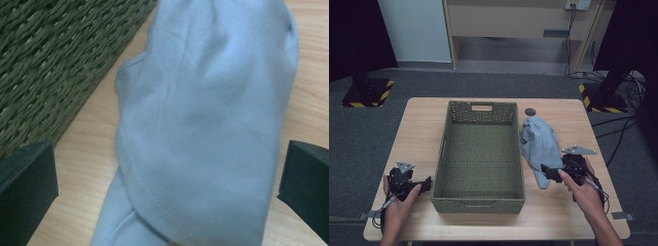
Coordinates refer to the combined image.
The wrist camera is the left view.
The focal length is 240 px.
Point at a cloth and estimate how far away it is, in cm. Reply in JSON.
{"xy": [205, 127], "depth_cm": 13.3}
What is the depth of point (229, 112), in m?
0.133
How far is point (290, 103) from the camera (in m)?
0.204
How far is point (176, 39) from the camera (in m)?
0.147
